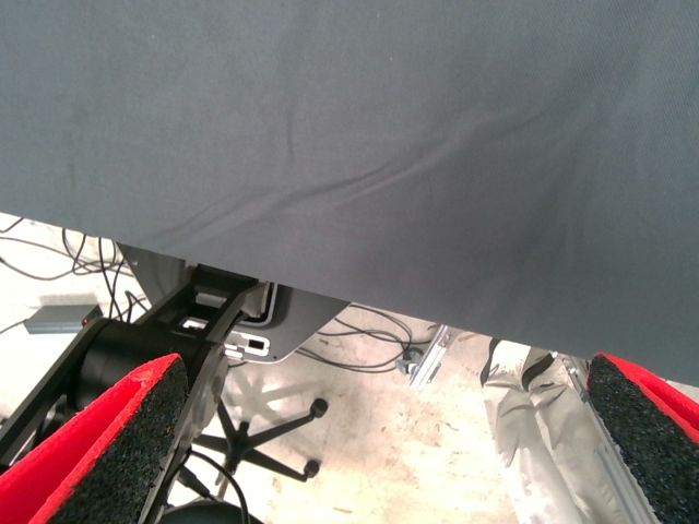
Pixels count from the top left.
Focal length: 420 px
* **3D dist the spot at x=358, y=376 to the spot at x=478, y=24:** 136.8 centimetres
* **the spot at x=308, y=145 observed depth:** 21.8 centimetres
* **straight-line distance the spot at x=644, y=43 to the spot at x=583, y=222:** 8.7 centimetres
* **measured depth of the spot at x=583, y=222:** 22.9 centimetres
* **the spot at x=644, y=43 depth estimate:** 18.5 centimetres
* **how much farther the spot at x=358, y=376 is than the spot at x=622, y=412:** 138.1 centimetres
